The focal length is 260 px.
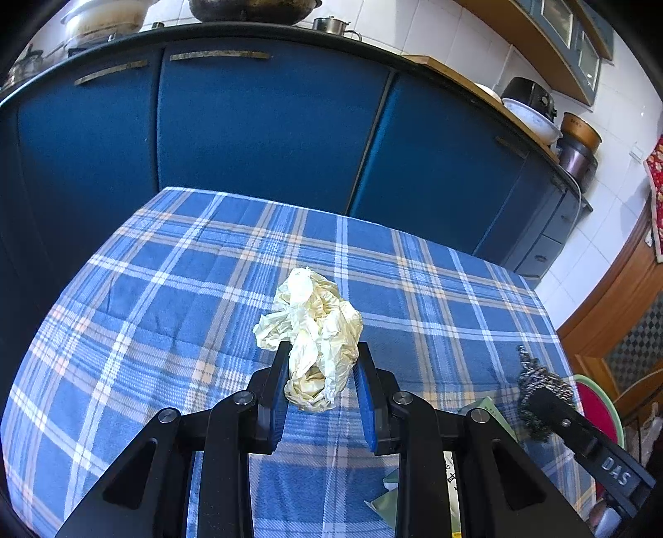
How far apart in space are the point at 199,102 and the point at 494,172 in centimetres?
65.9

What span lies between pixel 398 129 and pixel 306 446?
0.486 metres

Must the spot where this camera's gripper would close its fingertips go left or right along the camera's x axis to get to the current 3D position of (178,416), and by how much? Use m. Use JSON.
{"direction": "left", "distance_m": 0.046}

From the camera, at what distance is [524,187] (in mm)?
553

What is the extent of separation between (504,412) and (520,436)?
1.13 inches

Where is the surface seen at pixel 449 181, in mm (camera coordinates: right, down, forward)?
(282, -232, 499)

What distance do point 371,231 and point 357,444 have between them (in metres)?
0.231

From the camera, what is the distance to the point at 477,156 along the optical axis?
458 millimetres

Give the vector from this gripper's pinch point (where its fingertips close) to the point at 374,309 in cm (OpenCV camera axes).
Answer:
(4.1, -1.3, 7.8)

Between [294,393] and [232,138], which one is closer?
[294,393]

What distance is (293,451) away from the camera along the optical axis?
0.118 meters

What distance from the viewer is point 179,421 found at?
2.40 inches

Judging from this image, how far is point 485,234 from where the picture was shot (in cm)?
66.6

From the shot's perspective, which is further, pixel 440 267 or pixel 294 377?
pixel 440 267

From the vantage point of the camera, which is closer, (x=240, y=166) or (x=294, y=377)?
(x=294, y=377)

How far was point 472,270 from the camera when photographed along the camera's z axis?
0.961ft

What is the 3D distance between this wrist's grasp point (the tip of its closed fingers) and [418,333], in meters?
0.103

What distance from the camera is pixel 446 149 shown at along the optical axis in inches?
17.26

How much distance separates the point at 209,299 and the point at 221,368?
0.190 ft

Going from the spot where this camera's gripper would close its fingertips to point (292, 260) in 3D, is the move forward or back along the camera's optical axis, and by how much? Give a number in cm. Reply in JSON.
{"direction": "forward", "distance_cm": 9.8}

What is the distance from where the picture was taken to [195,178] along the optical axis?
381 millimetres

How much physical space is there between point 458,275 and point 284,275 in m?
0.204

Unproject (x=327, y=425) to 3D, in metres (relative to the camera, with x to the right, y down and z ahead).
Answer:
(0.001, 0.083, 0.133)

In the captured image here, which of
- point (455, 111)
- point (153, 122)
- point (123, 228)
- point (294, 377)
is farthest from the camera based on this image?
point (455, 111)

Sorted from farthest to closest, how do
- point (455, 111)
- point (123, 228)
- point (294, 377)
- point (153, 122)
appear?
point (455, 111)
point (153, 122)
point (123, 228)
point (294, 377)

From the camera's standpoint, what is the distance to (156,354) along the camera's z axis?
0.445ft

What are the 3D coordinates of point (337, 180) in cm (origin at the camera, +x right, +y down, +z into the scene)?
(2.4, -19.5, 45.7)
